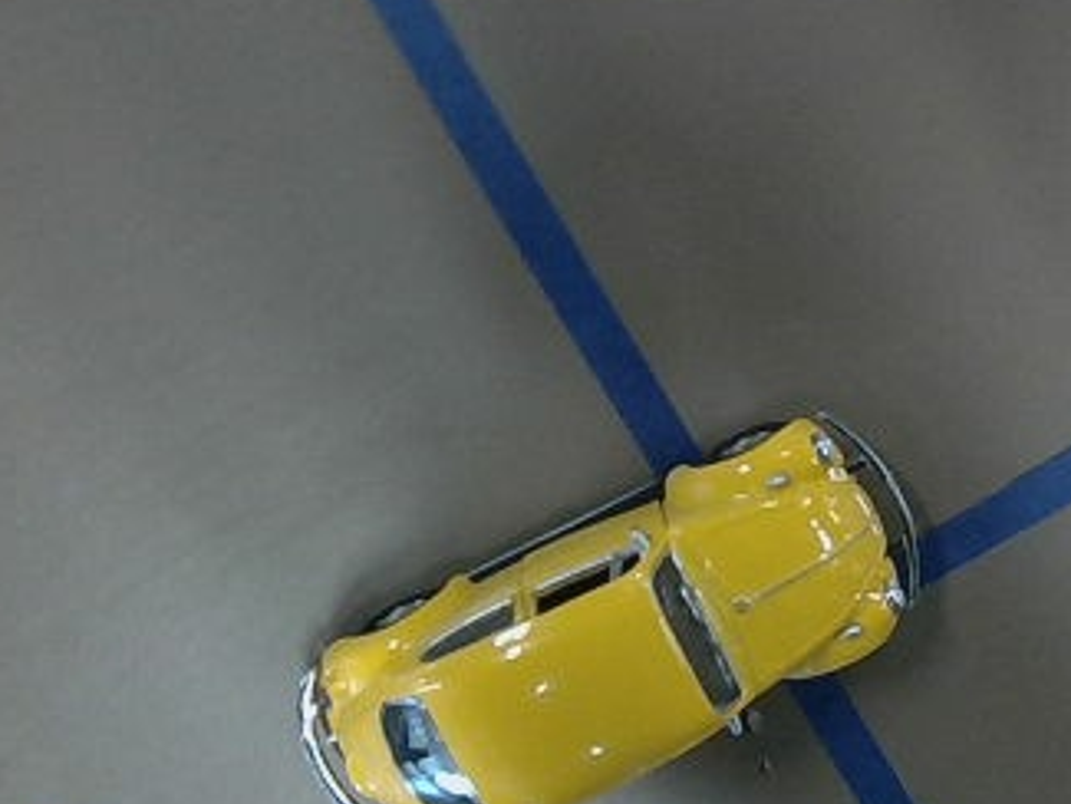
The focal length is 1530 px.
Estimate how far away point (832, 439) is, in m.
0.298
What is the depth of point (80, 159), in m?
0.284
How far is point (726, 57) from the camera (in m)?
0.289
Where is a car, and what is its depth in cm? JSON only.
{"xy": [499, 696], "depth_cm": 27.6}
